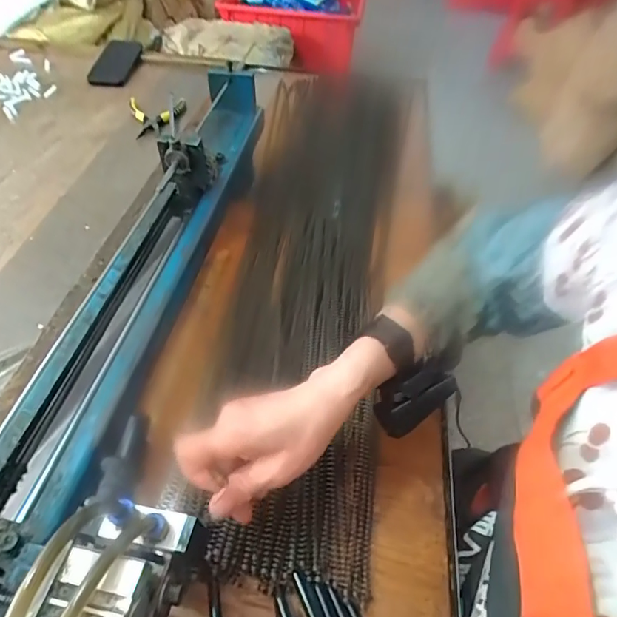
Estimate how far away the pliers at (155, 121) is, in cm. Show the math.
Opposite edges: (129, 107), (186, 107)
Physical size across the line of sight ≈ 11.0 cm
Size in pixels = 186 - 129 = 57 px
Focal length ≈ 440 px
Distance from the camera = focal length · physical size / size in pixels = 440 · 11.0 / 57 = 84.9 cm
